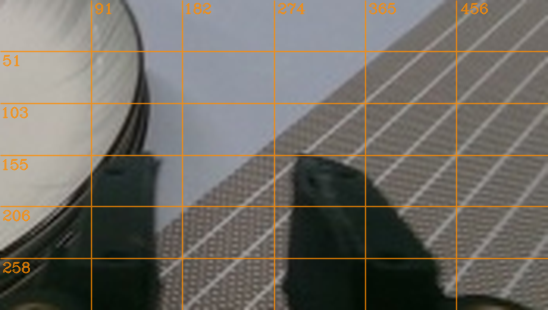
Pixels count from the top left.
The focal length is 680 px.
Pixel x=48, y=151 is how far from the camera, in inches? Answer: 8.3 inches
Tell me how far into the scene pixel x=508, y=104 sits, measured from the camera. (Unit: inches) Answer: 10.5 inches
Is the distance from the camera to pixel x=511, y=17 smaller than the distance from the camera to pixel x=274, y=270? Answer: no
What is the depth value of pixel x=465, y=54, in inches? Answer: 11.3 inches
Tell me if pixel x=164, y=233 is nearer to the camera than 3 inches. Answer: no
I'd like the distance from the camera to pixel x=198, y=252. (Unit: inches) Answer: 8.0 inches
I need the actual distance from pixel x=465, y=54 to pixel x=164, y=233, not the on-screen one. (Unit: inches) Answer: 5.9 inches
